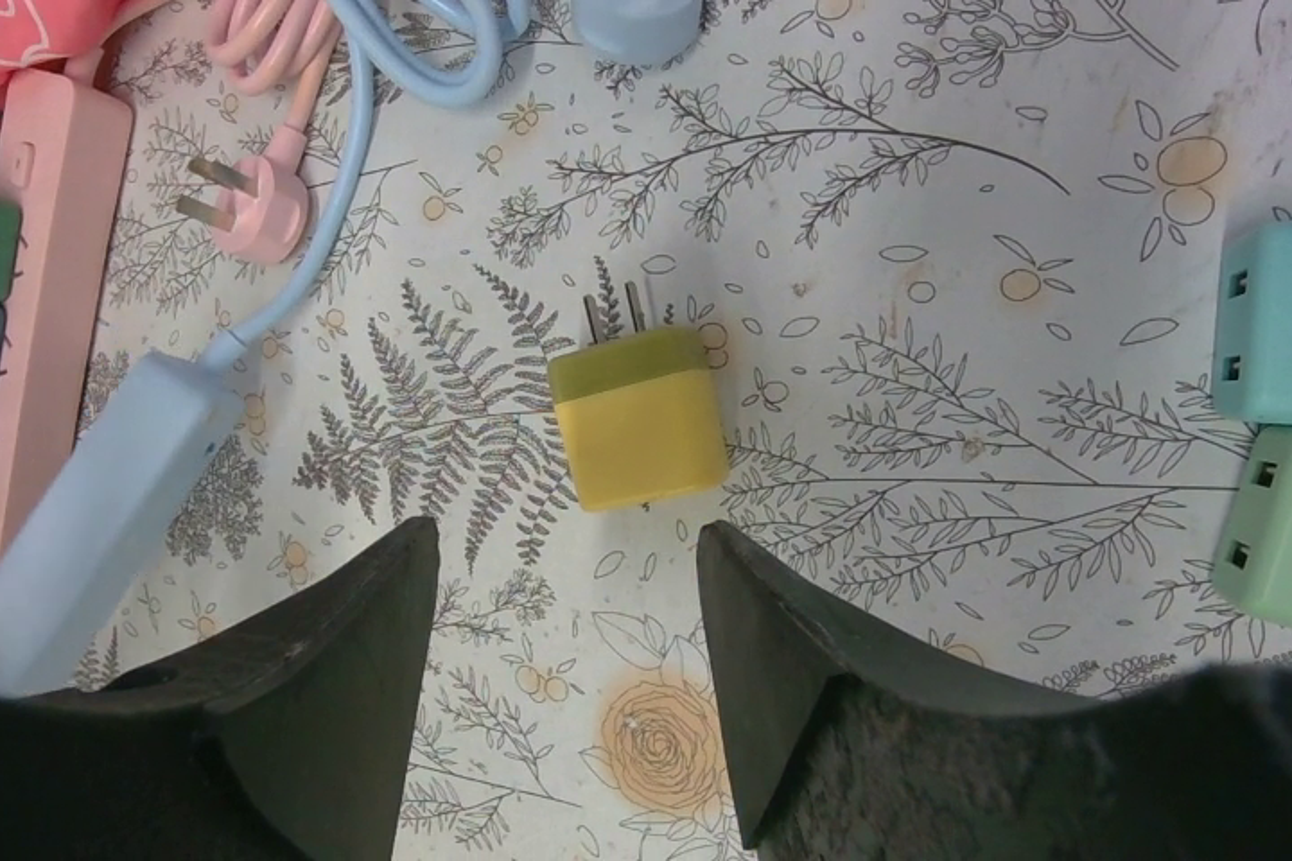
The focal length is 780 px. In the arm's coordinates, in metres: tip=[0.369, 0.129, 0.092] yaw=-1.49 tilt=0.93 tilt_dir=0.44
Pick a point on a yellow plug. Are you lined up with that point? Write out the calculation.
Yellow plug: pixel (639, 415)
Going straight down, the gripper lands at: (669, 502)
Offset right in the image ≈ -0.008 m
Offset up in the image ≈ 0.023 m
Image right, in the arm's axes = (cos(yaw), sin(yaw)) = (cos(-1.49), sin(-1.49)) = (0.081, -0.997)
Image up, in the arm's axes = (-sin(yaw), cos(yaw)) = (0.997, 0.081)
Move = offset right × image right + offset up × image up = -0.008 × (0.081, -0.997) + 0.023 × (0.997, 0.081) = (0.022, 0.010) m
New position = tip + move = (0.369, 0.129) + (0.022, 0.010) = (0.391, 0.139) m
Length of the move = √(0.022² + 0.010²) = 0.024 m
Lined up (within 0.02 m)? 0.024 ≥ 0.02, so no
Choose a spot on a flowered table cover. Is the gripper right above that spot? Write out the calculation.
Flowered table cover: pixel (916, 216)
Going straight down, the gripper lands at: (669, 502)
Offset right in the image ≈ 0.058 m
Offset up in the image ≈ 0.074 m
Image right, in the arm's axes = (cos(yaw), sin(yaw)) = (cos(-1.49), sin(-1.49)) = (0.081, -0.997)
Image up, in the arm's axes = (-sin(yaw), cos(yaw)) = (0.997, 0.081)
Move = offset right × image right + offset up × image up = 0.058 × (0.081, -0.997) + 0.074 × (0.997, 0.081) = (0.078, -0.052) m
New position = tip + move = (0.369, 0.129) + (0.078, -0.052) = (0.447, 0.077) m
Length of the move = √(0.078² + (-0.052)²) = 0.094 m
Lined up (within 0.02 m)? 0.094 ≥ 0.02, so no
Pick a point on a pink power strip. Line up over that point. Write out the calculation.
Pink power strip: pixel (54, 234)
Going straight down, the gripper lands at: (669, 502)
Offset right in the image ≈ -0.255 m
Offset up in the image ≈ 0.098 m
Image right, in the arm's axes = (cos(yaw), sin(yaw)) = (cos(-1.49), sin(-1.49)) = (0.081, -0.997)
Image up, in the arm's axes = (-sin(yaw), cos(yaw)) = (0.997, 0.081)
Move = offset right × image right + offset up × image up = -0.255 × (0.081, -0.997) + 0.098 × (0.997, 0.081) = (0.077, 0.262) m
New position = tip + move = (0.369, 0.129) + (0.077, 0.262) = (0.446, 0.391) m
Length of the move = √(0.077² + 0.262²) = 0.273 m
Already lined up (within 0.02 m)? 0.273 ≥ 0.02, so no
